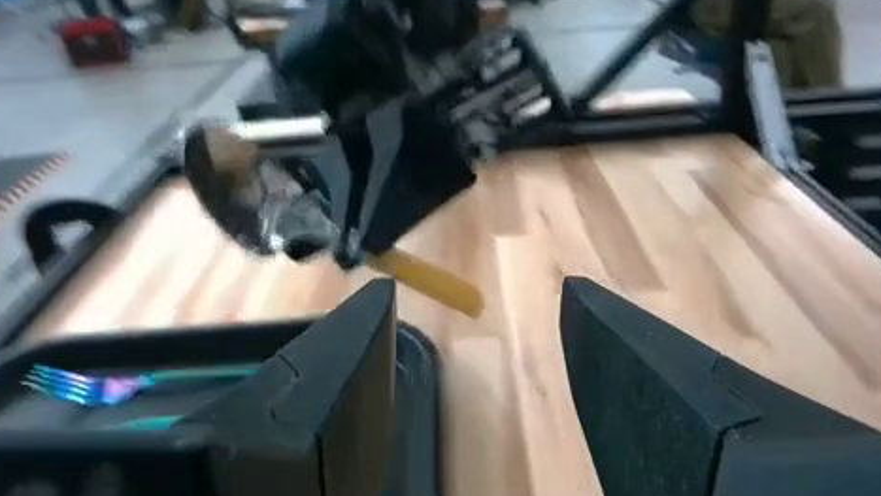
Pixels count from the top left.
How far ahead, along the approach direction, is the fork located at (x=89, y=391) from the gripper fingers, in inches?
10.5

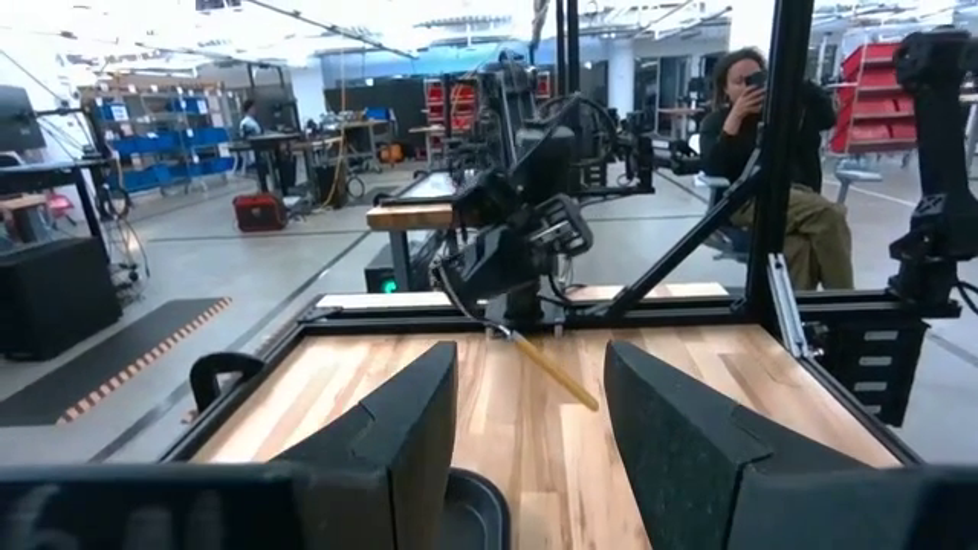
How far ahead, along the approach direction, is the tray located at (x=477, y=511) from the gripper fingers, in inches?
9.9

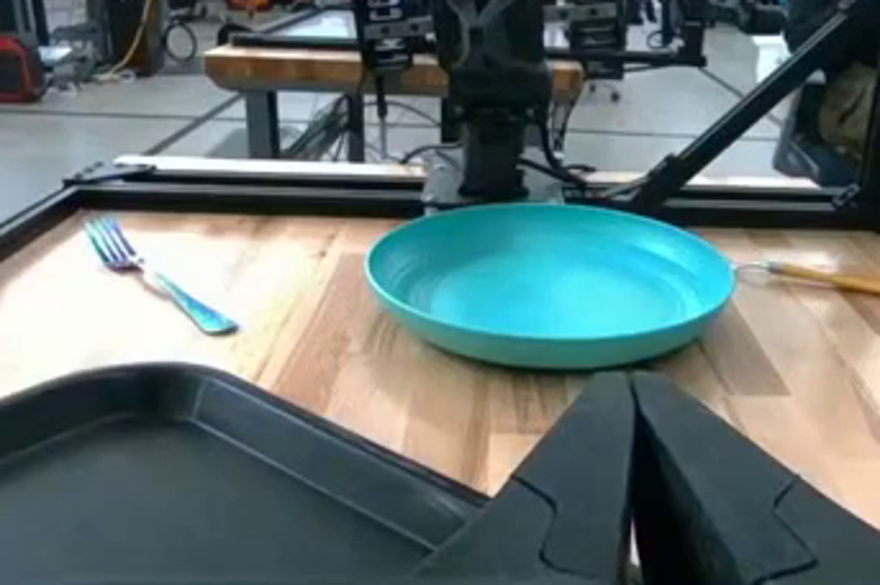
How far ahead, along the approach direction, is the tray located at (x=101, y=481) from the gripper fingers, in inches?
8.9

